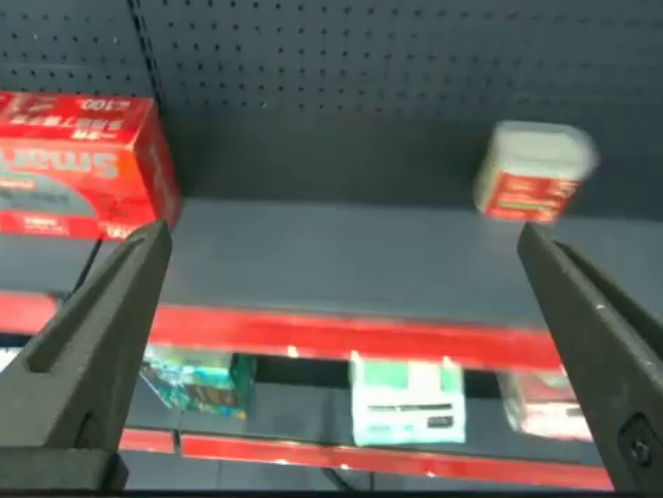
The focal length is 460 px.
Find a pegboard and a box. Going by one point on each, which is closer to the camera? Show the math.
Pegboard: at (28, 43), depth ≈ 56.4 cm
Box: at (6, 162), depth ≈ 38.5 cm
Depths: 38.5 < 56.4
Closer: box
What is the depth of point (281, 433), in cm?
73.1
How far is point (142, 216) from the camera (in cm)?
42.0
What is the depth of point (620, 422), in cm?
9.0
